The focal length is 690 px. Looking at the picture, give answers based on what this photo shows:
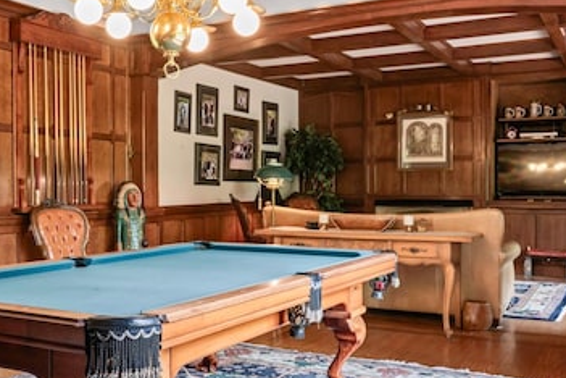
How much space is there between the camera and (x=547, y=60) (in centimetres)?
969

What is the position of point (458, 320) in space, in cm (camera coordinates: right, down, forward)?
(151, 115, 616)

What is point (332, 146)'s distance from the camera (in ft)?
35.6

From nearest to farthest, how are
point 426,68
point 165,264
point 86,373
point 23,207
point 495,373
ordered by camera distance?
point 86,373 < point 165,264 < point 495,373 < point 23,207 < point 426,68

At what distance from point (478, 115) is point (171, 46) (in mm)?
7663

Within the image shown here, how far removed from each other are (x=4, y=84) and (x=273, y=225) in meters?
2.91

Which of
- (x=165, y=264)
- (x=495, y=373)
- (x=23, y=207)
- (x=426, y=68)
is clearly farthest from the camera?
(x=426, y=68)

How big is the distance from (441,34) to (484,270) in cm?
278

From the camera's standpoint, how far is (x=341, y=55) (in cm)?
894

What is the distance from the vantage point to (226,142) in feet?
30.8

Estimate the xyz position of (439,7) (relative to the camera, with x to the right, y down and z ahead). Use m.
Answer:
(1.20, -1.41, 5.66)

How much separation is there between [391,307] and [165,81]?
143 inches

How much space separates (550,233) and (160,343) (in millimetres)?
8954

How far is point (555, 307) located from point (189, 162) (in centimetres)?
437

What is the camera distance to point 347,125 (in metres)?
11.2

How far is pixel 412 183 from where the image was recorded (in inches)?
425

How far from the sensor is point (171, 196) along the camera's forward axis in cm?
820

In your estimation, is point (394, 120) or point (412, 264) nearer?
point (412, 264)

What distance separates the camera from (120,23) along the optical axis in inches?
143

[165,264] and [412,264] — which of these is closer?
[165,264]

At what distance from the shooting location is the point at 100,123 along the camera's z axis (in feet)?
21.9

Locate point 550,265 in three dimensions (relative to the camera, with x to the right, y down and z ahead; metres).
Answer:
(3.63, 1.06, 9.91)

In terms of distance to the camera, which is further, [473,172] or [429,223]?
[473,172]
